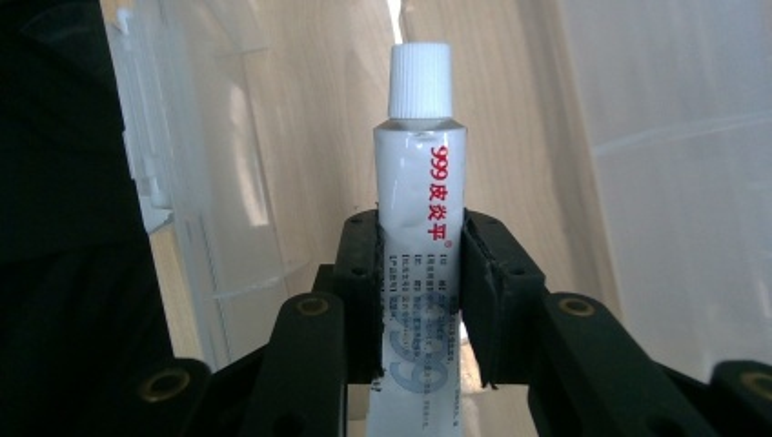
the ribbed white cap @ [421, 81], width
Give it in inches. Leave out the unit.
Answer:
0.5
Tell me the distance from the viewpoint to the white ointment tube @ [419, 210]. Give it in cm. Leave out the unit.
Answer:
8.8
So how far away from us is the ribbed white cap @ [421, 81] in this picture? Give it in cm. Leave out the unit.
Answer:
8.9
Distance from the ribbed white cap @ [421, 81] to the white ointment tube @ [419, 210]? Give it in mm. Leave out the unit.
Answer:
29
